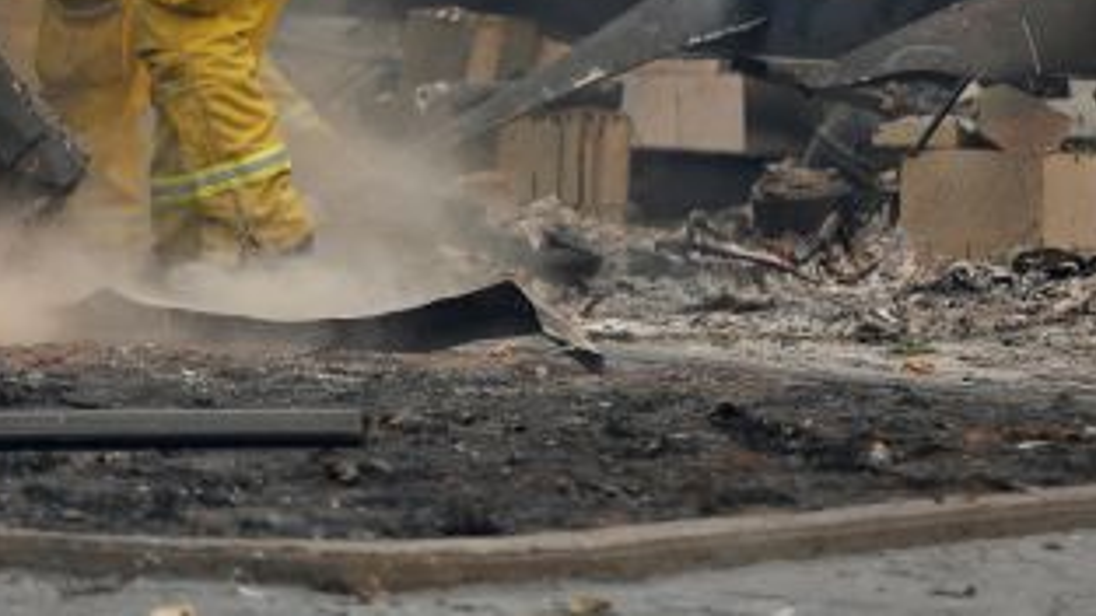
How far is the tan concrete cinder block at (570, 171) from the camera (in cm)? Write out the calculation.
Edges: (491, 163), (630, 163)
Physical span: about 35.8 cm
Span in the image = 630 - 491 = 139 px
Focal length: about 7710 px
Distance from the camera = focal length * physical span / span in the image = 7710 * 35.8 / 139 = 1985.7 cm
